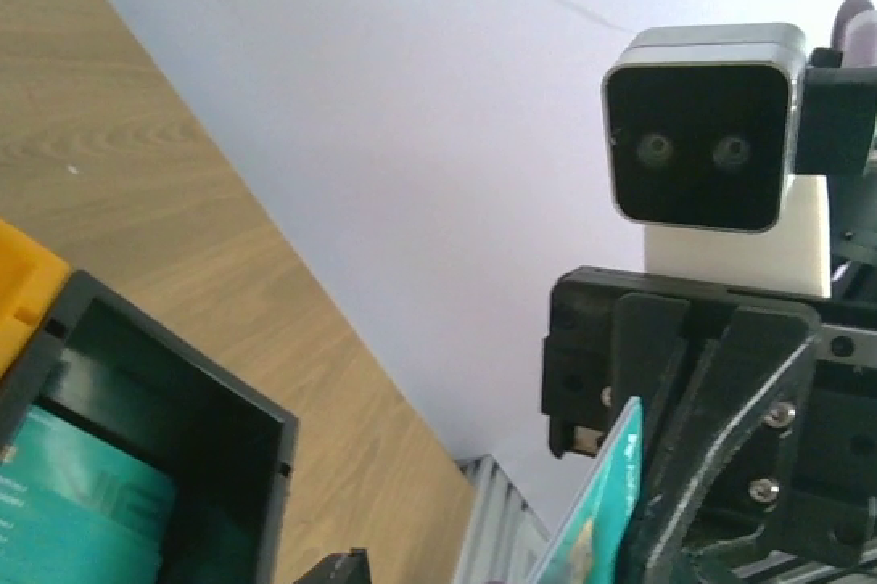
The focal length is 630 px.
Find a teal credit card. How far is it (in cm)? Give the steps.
Position in the image: (52, 454)
Edges: (79, 504), (105, 443)
Span in the image = √((105 − 79)² + (504 − 443)²) = 66 px
Physical span ≈ 3.1 cm
Depth = focal length × physical span / span in the image = 630 × 3.1 / 66 = 29.6 cm
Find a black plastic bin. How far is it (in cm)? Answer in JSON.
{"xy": [102, 366], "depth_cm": 26.9}
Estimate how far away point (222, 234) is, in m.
0.471
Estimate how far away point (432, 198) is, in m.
0.569
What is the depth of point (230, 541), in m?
0.279
